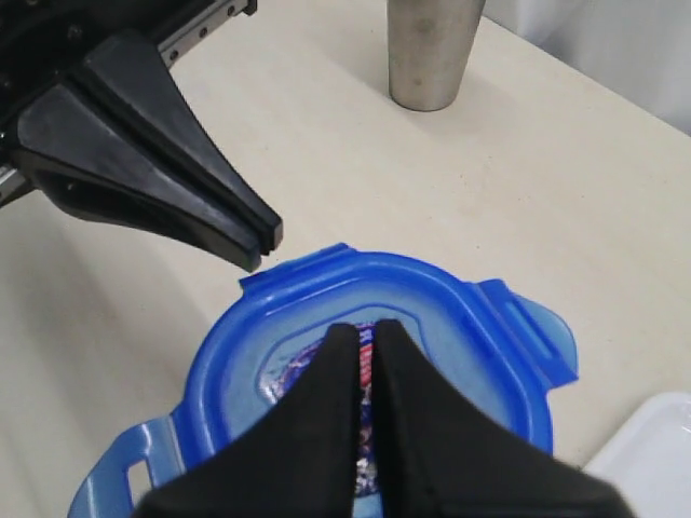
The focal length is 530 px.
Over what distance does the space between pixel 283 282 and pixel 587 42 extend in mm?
479

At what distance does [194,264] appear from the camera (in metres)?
0.369

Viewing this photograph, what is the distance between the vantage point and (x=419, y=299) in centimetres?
14.7

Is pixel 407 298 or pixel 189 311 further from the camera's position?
pixel 189 311

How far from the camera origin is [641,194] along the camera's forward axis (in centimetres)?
41.2

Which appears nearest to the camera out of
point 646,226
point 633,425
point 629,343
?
point 633,425

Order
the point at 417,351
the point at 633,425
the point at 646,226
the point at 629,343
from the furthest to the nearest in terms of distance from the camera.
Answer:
the point at 646,226, the point at 629,343, the point at 633,425, the point at 417,351

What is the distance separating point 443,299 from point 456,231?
25.0 centimetres

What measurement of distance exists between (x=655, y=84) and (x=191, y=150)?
0.466 meters

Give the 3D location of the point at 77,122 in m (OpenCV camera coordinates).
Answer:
(-0.072, -0.031, 0.145)

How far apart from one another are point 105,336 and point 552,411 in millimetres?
272

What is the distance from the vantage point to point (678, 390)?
0.315 metres

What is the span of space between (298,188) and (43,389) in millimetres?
215

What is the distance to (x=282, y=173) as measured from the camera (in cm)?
42.7

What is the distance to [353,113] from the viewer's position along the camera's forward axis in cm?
47.3

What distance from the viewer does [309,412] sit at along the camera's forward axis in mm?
78

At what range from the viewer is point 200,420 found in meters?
0.129

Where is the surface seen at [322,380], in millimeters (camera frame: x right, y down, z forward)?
(-4, 23, 88)

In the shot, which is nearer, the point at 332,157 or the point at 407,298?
the point at 407,298

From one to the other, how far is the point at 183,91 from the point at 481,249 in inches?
12.07

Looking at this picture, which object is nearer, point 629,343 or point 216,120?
point 629,343

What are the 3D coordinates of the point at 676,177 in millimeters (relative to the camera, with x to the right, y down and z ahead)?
(262, -48, 424)

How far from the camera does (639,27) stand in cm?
46.0
